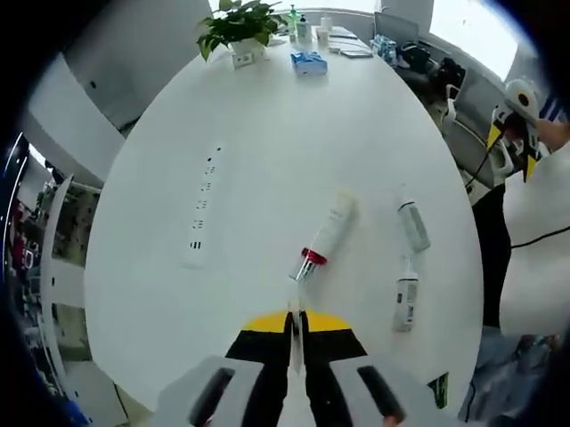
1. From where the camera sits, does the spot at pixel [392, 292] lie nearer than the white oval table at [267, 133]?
Yes
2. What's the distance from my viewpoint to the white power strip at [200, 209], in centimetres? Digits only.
34.7
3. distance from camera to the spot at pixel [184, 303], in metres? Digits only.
0.290
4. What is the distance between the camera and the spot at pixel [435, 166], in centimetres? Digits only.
32.4
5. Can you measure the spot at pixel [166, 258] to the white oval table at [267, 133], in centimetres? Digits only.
35.1
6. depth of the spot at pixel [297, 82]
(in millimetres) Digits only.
463
